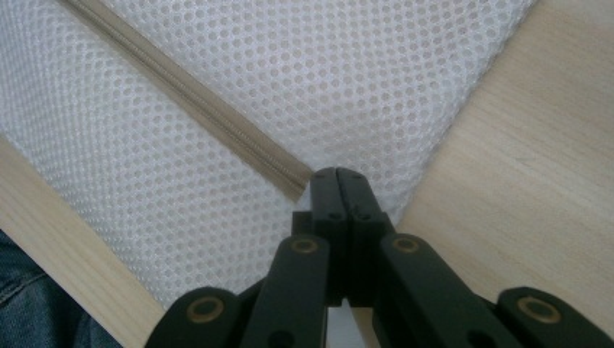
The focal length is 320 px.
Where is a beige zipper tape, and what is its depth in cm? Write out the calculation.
Location: (287, 171)
Edges: (177, 102), (195, 80)
Apparent size = sqrt((195 - 177)**2 + (102 - 80)**2) = 28 px
Actual size ~ 1.1 cm
Depth = focal length * actual size / apparent size = 320 * 1.1 / 28 = 12.6 cm
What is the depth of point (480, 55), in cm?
10.3
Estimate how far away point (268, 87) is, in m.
0.114
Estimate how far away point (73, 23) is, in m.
0.132
